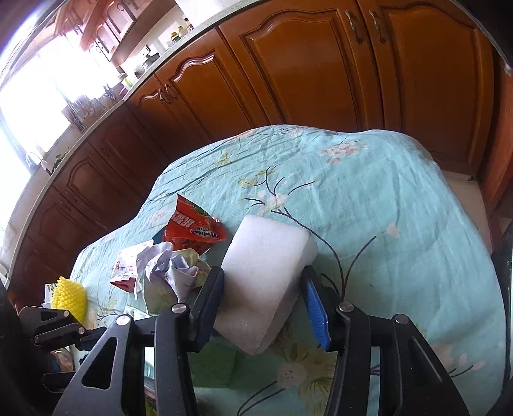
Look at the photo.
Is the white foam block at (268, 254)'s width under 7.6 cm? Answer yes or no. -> yes
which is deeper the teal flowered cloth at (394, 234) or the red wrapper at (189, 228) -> red wrapper
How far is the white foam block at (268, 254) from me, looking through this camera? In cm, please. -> 11.3
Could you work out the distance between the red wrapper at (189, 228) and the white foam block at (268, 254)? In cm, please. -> 8.1
